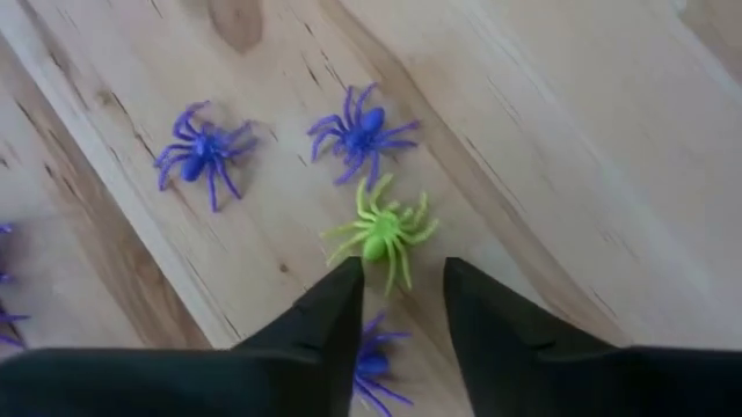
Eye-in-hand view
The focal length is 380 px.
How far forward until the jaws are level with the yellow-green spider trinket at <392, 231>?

0.3 in.

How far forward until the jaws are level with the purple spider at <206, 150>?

0.8 in.

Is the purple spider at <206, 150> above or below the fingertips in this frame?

In the frame, the purple spider at <206, 150> is above the fingertips.

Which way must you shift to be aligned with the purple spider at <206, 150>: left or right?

Left, I think.

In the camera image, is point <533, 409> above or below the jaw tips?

Point <533, 409> appears below the jaw tips in the camera image.

